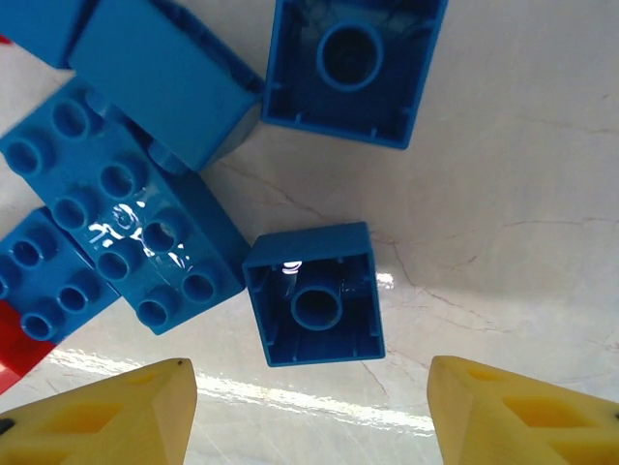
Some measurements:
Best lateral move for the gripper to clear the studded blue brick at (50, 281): right.
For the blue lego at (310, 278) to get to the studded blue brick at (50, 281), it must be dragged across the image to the left.
